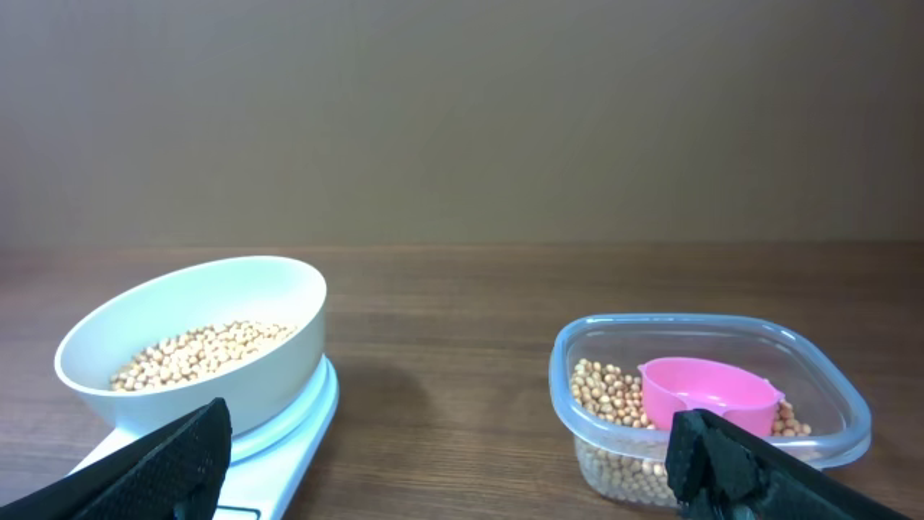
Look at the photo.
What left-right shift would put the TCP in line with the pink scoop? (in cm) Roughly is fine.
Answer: right: 15 centimetres
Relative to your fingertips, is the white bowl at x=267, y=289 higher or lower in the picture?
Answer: higher
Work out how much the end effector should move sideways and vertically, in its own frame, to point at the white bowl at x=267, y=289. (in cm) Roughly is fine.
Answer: left: 16 centimetres, down: 12 centimetres
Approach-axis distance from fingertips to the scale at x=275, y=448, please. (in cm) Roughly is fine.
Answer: about 15 centimetres
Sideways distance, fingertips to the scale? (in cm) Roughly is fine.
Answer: left: 12 centimetres
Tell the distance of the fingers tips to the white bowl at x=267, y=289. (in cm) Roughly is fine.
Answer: about 34 centimetres
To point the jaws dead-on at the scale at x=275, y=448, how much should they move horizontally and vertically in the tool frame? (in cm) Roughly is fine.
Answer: left: 12 centimetres, down: 17 centimetres
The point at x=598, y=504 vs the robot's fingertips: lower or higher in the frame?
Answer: lower
